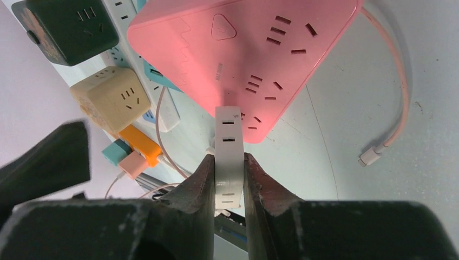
Toward the white connector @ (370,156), the adapter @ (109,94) must move in the image in this vertical direction: down.
Measured against the white connector, the adapter falls to the left in the image.
